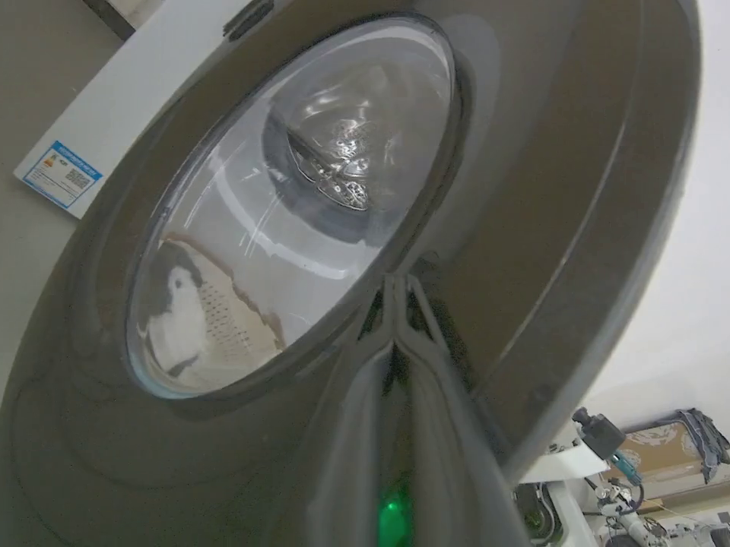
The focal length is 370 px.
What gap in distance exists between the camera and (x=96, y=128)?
52.7 centimetres

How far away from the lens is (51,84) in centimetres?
65.2

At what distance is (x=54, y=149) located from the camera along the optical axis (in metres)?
0.56

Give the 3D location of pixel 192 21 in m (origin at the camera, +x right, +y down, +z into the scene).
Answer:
(-0.192, -0.281, 0.416)

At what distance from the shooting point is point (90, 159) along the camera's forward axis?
563 mm

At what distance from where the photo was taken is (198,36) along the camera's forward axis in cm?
42.6

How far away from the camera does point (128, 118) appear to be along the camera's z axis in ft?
1.68

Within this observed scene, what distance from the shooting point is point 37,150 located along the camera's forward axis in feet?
1.85

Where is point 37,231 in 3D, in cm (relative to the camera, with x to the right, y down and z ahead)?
(-47.7, -6.2, 57.0)

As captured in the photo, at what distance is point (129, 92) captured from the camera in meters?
0.48

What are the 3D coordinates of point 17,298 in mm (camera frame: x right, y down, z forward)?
(-463, 34, 522)

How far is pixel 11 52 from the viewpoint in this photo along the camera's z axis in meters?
0.61
